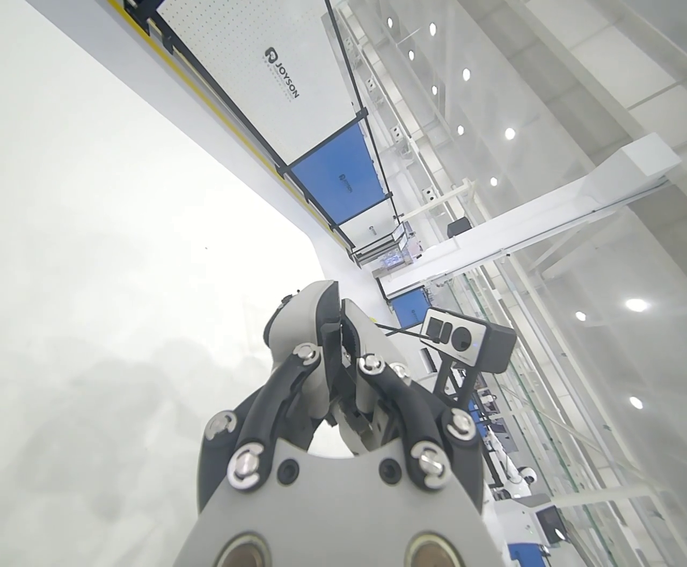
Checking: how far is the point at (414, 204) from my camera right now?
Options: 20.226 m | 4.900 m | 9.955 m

4.900 m

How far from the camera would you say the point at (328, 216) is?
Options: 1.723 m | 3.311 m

3.311 m

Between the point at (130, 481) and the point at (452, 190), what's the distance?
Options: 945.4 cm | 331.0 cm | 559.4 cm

559.4 cm

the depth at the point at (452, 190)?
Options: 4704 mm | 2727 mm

4704 mm

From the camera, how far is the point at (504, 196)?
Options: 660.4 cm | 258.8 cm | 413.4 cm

413.4 cm

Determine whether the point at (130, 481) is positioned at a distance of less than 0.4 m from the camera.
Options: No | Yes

Yes

